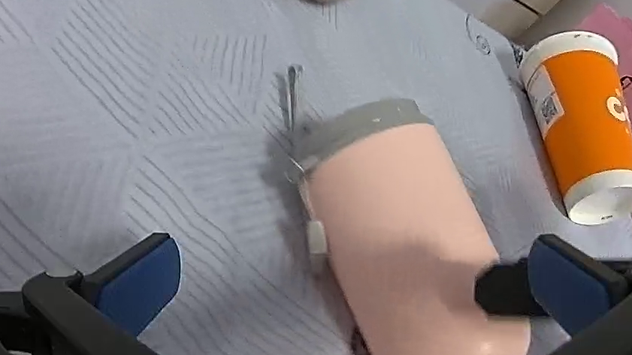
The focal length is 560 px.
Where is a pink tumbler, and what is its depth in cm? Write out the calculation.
Position in the image: (408, 242)
Opposite edges: (341, 287), (482, 223)
Size in the image = √((482 − 341)² + (287 − 223)²) = 155 px
Actual size ≈ 5.9 cm
Depth = focal length × actual size ÷ size in the image = 560 × 5.9 ÷ 155 = 21.3 cm
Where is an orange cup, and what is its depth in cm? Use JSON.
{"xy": [570, 73], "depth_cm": 40.3}
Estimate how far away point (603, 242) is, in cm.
39.5
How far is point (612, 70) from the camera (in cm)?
41.0
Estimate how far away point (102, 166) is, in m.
0.186
